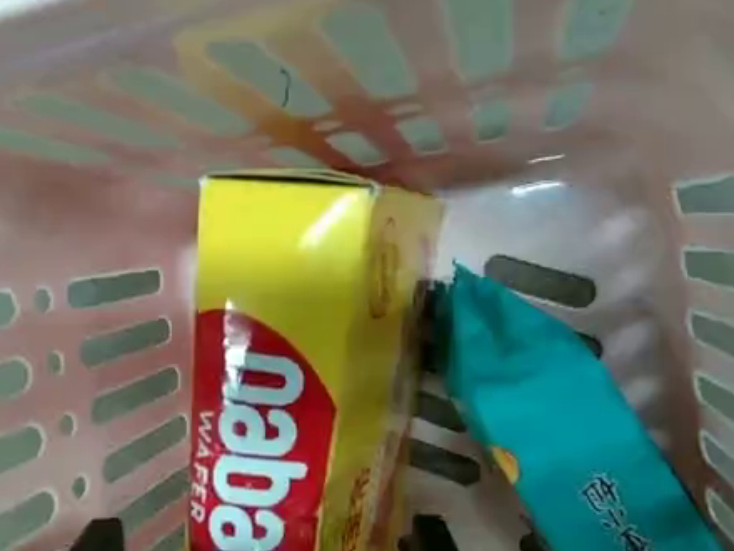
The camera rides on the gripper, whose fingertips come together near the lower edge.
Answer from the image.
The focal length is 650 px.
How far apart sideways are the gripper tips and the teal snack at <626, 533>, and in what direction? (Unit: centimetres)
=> 8.8 to the right
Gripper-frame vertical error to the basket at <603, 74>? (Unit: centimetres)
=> 10.3 up
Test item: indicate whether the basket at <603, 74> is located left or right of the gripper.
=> right
